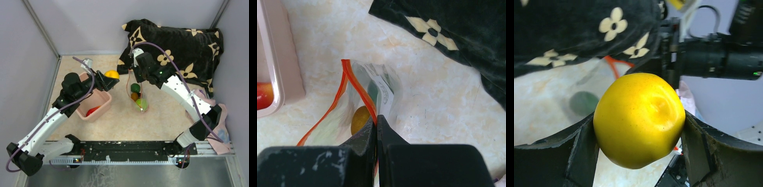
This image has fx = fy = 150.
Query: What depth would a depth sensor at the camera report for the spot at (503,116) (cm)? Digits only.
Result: 40.9
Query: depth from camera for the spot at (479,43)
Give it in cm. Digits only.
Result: 30.4
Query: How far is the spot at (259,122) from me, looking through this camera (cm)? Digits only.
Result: 38.8
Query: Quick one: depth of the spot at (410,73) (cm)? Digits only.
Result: 40.2
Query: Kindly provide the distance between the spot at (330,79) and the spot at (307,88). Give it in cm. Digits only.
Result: 6.3
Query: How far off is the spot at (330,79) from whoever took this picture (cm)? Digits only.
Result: 39.6
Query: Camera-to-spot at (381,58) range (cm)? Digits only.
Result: 40.0
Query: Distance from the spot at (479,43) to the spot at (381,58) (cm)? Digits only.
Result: 22.1
